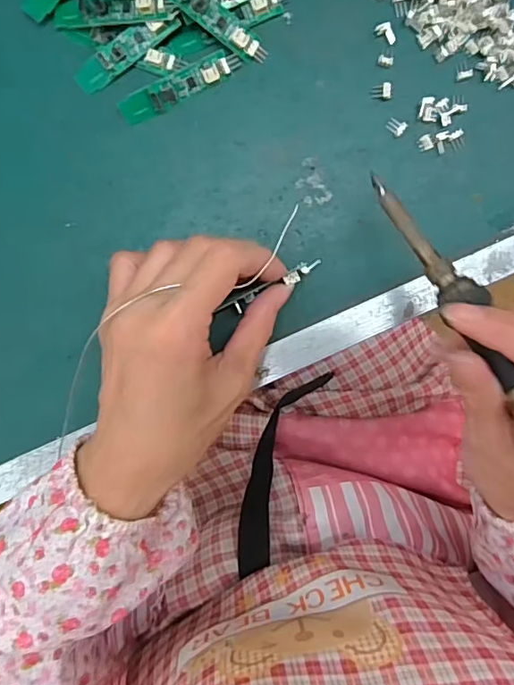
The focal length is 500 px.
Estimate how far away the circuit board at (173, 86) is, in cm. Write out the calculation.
Edge pixels: (122, 115), (236, 56)
Actual span: about 6.9 cm
Span in the image = sqrt((236 - 122)^2 + (115 - 56)^2) = 128 px
Depth = focal length * actual span / span in the image = 500 * 6.9 / 128 = 27.0 cm
